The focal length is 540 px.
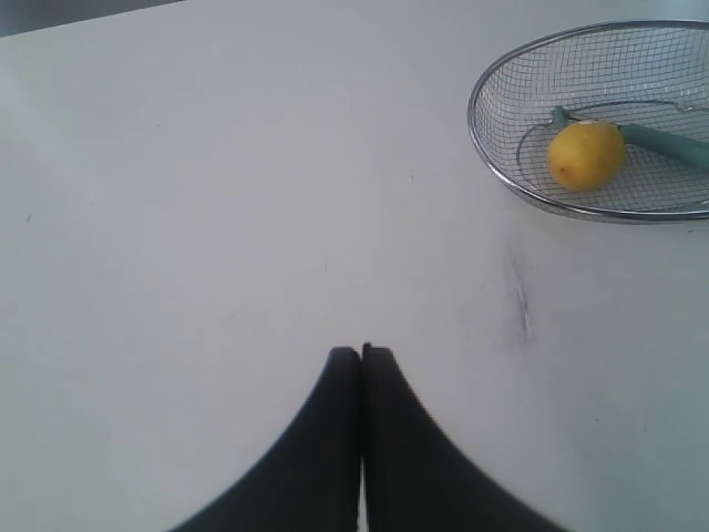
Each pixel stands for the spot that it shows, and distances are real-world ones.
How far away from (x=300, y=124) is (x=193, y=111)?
0.119 m

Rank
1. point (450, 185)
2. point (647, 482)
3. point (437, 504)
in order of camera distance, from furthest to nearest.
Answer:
point (450, 185) → point (647, 482) → point (437, 504)

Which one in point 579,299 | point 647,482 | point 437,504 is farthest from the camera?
point 579,299

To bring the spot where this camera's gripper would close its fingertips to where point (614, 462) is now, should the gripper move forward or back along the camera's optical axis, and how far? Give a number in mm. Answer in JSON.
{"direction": "forward", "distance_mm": 253}

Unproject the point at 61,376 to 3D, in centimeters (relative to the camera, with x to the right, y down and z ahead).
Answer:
(-23.1, 10.7, 43.6)

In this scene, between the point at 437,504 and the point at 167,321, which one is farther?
the point at 167,321

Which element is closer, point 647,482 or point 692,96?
point 647,482

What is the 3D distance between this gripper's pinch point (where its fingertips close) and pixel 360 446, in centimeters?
2.6

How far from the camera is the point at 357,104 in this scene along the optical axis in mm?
570

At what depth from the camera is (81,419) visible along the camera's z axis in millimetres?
416

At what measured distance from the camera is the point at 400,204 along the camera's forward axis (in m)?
0.499

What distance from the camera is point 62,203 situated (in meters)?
0.530

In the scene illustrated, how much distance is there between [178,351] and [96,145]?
0.849ft

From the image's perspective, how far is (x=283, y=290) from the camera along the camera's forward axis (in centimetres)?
46.1

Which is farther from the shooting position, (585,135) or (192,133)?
(192,133)

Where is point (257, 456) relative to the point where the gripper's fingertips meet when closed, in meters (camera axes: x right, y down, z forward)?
(-0.070, 0.122, 0.273)

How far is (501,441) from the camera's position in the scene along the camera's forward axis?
385 millimetres

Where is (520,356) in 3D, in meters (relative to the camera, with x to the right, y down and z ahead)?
(0.127, 0.087, 0.416)

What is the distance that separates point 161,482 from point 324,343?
0.150 m

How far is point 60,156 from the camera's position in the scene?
563 mm

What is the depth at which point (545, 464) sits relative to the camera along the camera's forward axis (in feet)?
1.231

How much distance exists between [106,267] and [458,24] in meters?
0.452

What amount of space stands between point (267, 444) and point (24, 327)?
23.5 cm

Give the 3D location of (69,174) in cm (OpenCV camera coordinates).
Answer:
(-28.3, -6.7, 54.9)

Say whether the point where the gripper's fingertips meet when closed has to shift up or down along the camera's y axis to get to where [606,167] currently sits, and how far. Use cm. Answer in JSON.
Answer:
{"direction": "up", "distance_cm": 9.1}

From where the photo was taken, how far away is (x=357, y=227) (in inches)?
19.25

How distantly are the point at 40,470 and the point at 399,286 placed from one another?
0.300 meters
